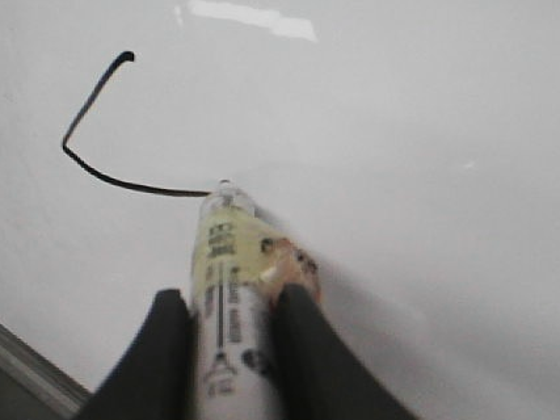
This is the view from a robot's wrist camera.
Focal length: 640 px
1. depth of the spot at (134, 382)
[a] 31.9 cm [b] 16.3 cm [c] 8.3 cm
[c] 8.3 cm
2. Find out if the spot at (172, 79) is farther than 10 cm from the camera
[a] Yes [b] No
[a] Yes
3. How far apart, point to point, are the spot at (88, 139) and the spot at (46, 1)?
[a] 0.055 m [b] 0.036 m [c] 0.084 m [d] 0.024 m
[a] 0.055 m
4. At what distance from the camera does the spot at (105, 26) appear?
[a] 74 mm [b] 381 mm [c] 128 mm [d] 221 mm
[d] 221 mm
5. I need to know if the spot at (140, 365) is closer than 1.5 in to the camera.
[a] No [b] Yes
[a] No
